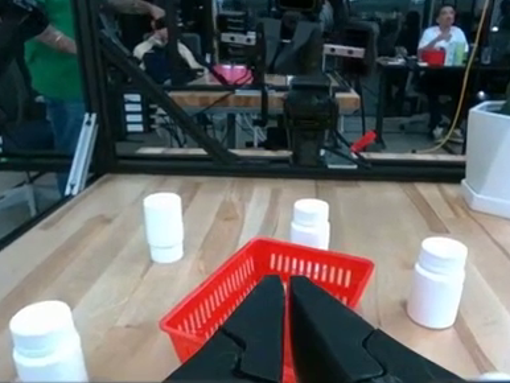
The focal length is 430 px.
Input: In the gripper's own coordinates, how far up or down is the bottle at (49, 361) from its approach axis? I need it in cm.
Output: down 11.6
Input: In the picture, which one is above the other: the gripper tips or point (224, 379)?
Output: the gripper tips
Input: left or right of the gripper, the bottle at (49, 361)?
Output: left
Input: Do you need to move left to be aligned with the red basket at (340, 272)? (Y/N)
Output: N
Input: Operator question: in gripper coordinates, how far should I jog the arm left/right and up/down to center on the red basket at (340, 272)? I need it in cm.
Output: right 5.8, then down 10.5
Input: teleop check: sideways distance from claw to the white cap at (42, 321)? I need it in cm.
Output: left 14.3
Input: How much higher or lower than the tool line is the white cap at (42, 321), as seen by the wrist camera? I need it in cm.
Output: down 9.4
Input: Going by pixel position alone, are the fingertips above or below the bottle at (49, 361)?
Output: above
